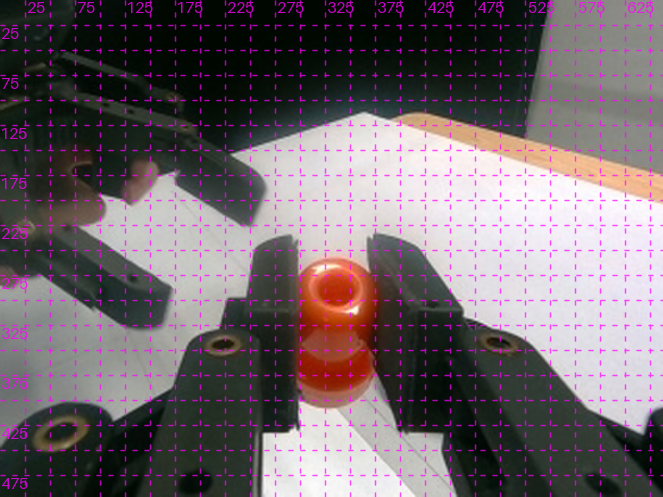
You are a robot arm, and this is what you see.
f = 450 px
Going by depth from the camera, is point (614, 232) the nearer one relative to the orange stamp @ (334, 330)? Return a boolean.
false

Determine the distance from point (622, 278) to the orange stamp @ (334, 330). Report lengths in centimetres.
27.8 centimeters

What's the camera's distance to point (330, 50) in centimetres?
98.8 centimeters

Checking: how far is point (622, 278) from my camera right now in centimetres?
29.9 centimeters

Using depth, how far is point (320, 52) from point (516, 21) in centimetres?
68.6 centimeters

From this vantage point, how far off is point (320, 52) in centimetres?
96.8 centimeters

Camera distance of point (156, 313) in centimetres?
14.1 centimeters

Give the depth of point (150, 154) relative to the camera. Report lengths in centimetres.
18.4 centimeters

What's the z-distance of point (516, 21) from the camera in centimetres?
131.6 centimeters

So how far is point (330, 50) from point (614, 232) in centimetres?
79.9 centimeters

